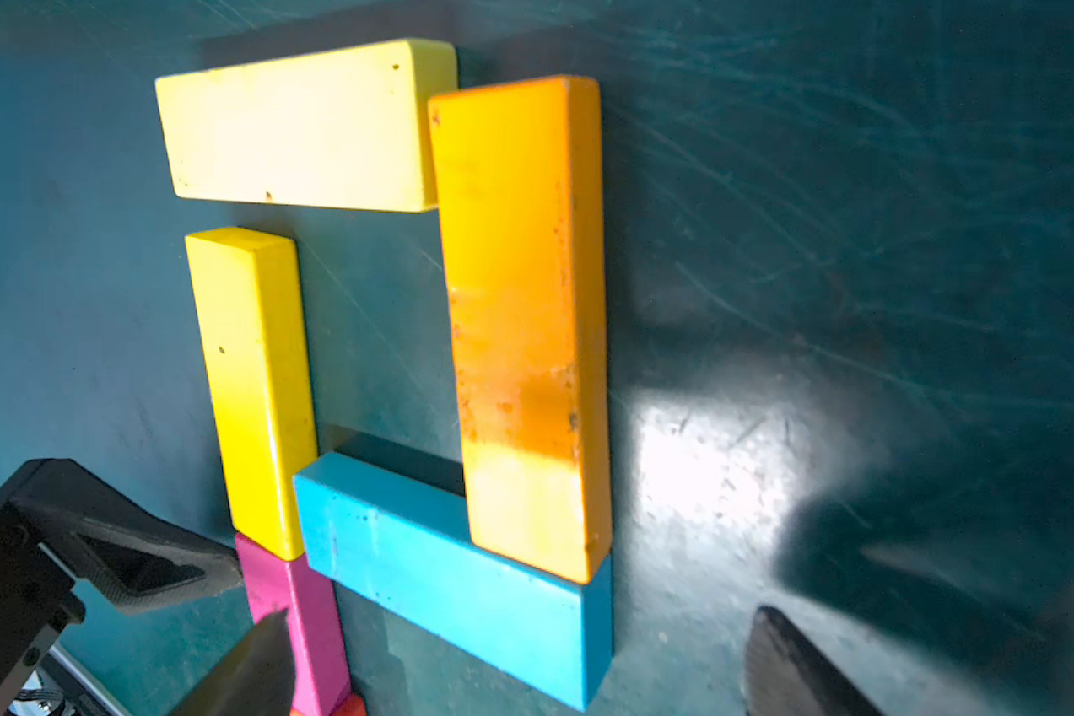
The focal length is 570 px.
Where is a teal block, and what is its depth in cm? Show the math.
Position in the image: (385, 527)
Opposite edges: (295, 485), (612, 643)
Apparent size = √((612 - 295)² + (643 - 485)²) = 354 px
Real size ≈ 9.3 cm
Distance from the camera = focal length × real size / apparent size = 570 × 9.3 / 354 = 15.0 cm
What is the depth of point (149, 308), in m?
0.211
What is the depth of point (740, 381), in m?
0.100
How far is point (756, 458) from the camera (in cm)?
10.1
